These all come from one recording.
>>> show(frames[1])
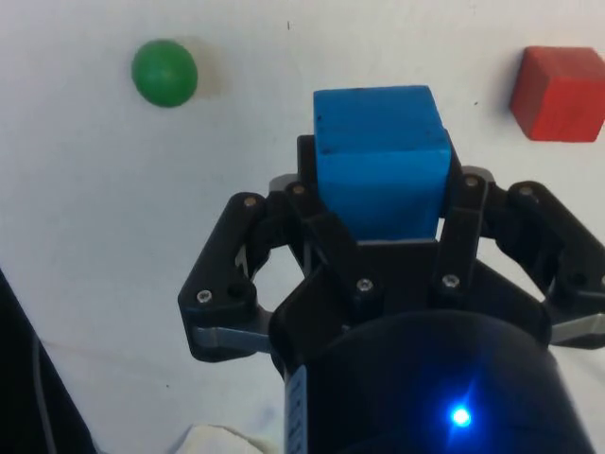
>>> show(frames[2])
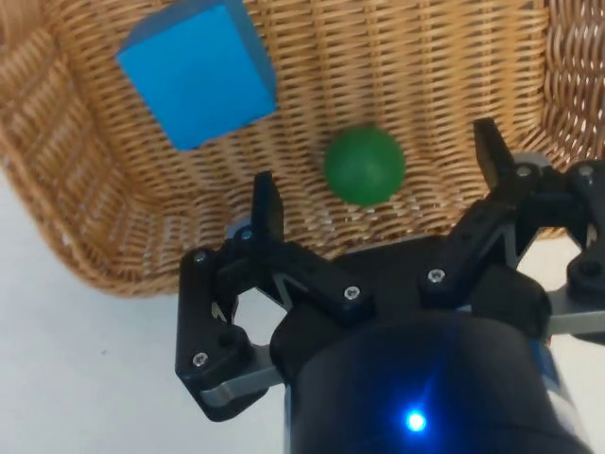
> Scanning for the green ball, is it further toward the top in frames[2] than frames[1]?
No
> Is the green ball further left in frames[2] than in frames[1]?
No
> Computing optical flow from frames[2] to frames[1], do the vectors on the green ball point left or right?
Left
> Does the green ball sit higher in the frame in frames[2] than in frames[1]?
No
